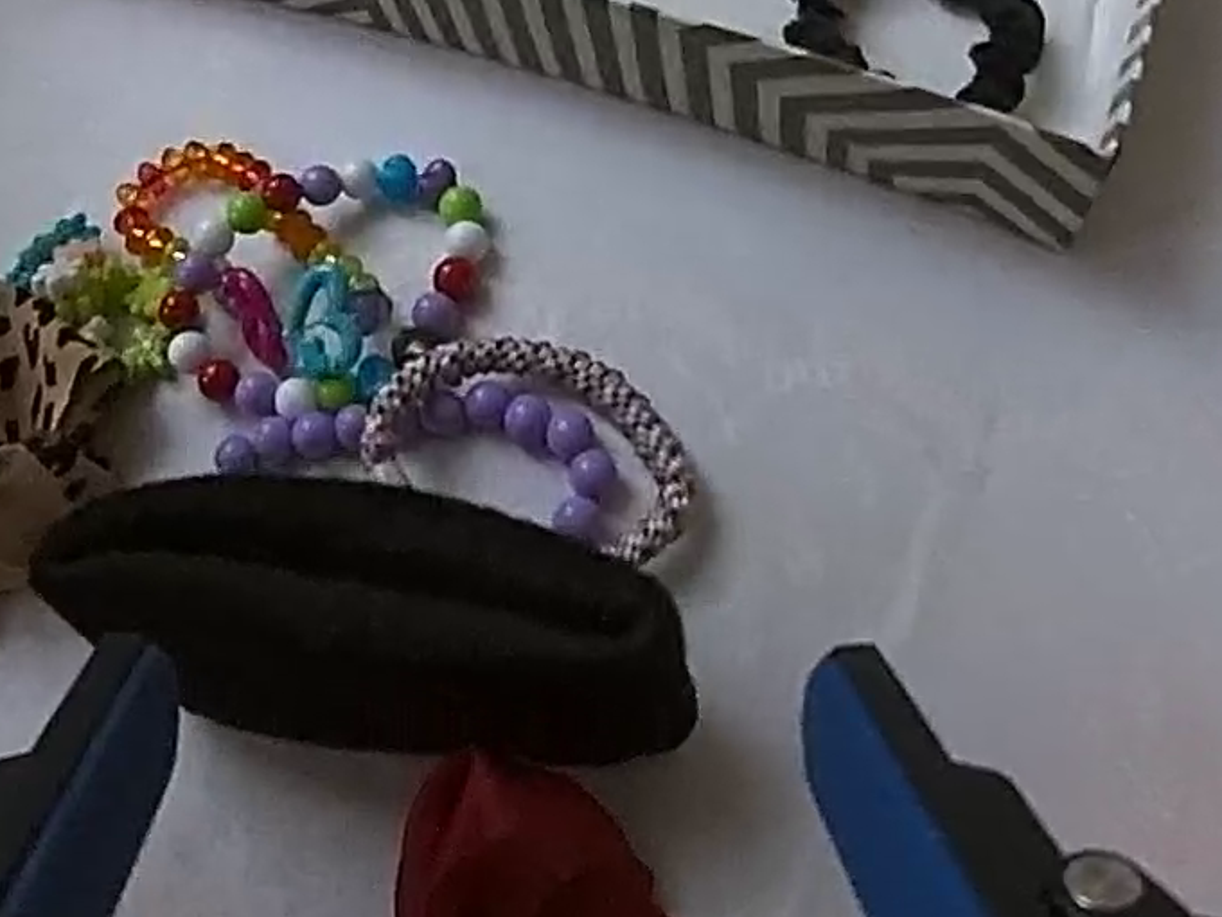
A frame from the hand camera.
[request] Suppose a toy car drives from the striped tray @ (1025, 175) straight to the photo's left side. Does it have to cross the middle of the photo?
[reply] yes
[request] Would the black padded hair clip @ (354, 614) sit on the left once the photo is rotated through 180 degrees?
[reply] no
